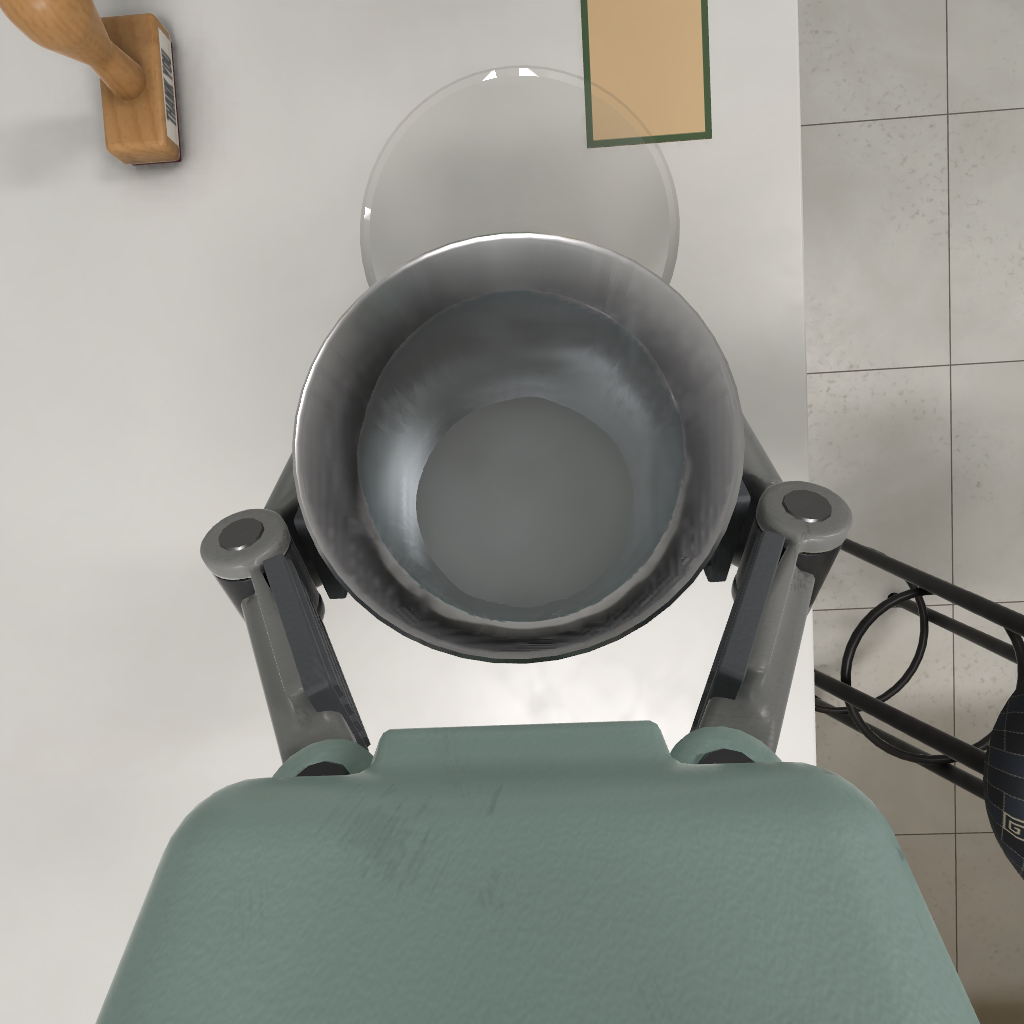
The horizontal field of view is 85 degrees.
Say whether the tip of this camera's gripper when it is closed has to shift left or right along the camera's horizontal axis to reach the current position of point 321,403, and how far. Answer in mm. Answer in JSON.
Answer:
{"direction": "left", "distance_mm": 38}

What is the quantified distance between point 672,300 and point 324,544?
7.7 cm

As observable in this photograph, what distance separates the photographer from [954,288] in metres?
1.144

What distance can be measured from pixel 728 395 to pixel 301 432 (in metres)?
0.077

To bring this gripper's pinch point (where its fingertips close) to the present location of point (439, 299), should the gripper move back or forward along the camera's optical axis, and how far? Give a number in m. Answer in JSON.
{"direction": "back", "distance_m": 0.019}

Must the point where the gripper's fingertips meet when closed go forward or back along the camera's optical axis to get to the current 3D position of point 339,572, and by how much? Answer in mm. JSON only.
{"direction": "back", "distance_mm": 40}

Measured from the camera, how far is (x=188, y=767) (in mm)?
298

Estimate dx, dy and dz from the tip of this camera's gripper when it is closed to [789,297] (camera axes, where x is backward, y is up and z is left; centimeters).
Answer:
(-13.7, 8.8, -13.4)

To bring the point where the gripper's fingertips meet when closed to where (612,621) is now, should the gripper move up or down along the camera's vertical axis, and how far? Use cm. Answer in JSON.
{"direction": "down", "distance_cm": 3.5}

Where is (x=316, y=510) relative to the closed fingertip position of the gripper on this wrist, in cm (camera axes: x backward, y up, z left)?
(3.5, -1.6, 3.7)

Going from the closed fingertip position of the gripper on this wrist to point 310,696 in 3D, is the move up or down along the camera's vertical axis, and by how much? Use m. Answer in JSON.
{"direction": "down", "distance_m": 0.042}

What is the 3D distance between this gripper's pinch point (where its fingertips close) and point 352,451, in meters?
0.039

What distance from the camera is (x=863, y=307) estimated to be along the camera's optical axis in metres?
1.153

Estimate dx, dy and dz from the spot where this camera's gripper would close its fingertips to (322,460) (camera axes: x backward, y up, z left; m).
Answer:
(0.028, -0.006, 0.038)

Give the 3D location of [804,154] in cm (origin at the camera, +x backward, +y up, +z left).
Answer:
(-114.1, 73.0, -59.7)

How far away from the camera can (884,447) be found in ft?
3.828

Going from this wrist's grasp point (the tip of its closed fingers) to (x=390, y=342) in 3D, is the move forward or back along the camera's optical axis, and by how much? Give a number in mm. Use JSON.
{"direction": "back", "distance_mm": 18}

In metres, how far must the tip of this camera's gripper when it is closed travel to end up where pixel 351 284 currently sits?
0.194

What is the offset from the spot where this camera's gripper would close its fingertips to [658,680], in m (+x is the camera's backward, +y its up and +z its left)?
(-0.150, -0.102, -0.073)

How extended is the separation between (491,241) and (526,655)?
0.077 metres
